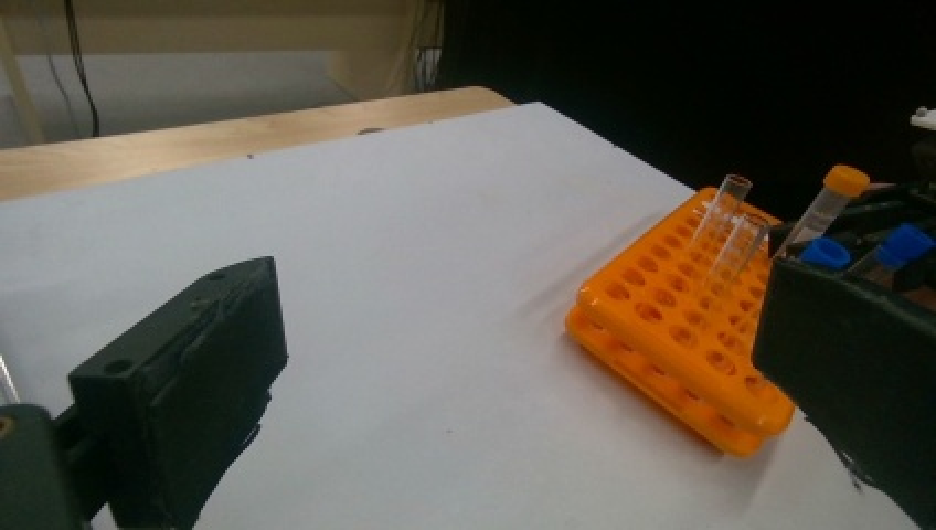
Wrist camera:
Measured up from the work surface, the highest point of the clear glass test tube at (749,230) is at eleven centimetres.
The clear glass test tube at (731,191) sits twenty-eight centimetres from the camera.
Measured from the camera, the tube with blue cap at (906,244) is twenty-four centimetres away.
